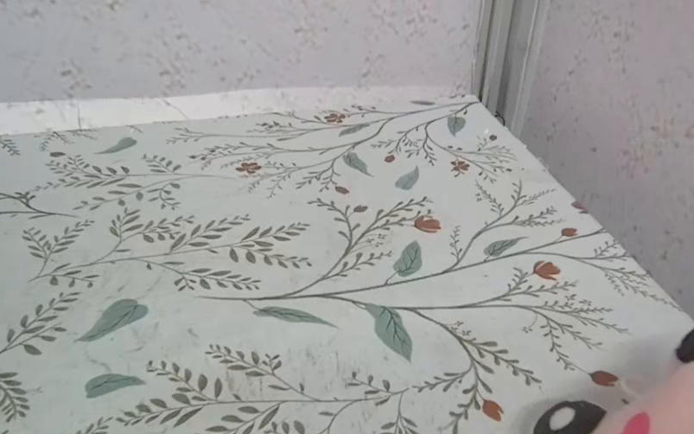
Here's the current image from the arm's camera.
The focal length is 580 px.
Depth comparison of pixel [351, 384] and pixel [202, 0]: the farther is pixel [202, 0].
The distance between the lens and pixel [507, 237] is 0.340 meters.
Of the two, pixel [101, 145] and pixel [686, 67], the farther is pixel [101, 145].
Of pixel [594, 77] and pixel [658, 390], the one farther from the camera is pixel [594, 77].
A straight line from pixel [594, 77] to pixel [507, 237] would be 0.176 meters long.
